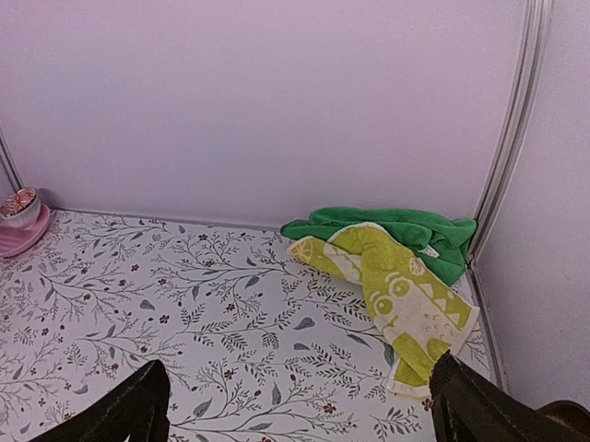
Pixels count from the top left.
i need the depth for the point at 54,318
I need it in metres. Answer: Estimated at 0.421m.
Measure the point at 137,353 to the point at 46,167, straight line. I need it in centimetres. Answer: Close to 58.3cm.
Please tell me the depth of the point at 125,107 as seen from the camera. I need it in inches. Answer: Looks like 20.2in.
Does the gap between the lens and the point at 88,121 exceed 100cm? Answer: no
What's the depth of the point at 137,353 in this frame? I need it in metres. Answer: Close to 0.390m.
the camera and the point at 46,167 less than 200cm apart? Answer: yes
